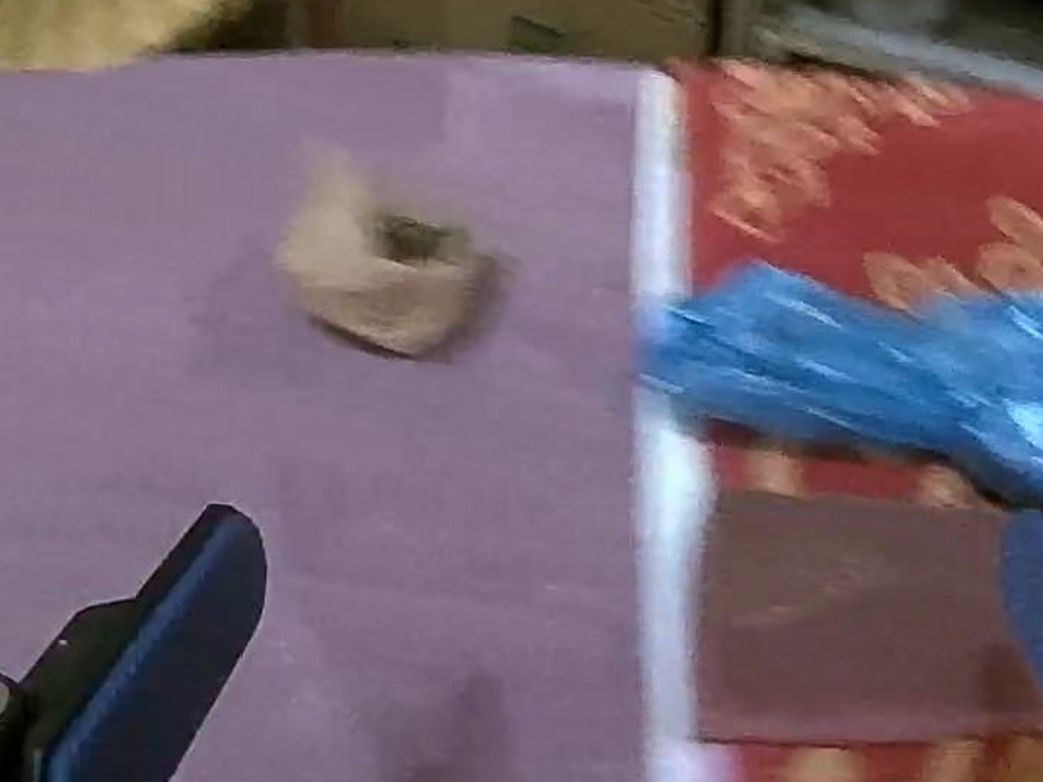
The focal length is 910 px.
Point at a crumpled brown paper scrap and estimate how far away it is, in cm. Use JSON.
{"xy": [388, 268], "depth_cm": 22.2}
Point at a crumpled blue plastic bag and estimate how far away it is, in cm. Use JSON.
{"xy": [922, 377], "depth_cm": 20.8}
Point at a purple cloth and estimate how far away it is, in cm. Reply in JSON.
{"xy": [44, 355], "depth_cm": 22.6}
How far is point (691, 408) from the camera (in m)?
0.231
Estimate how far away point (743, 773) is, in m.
0.155
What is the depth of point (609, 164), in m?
0.310
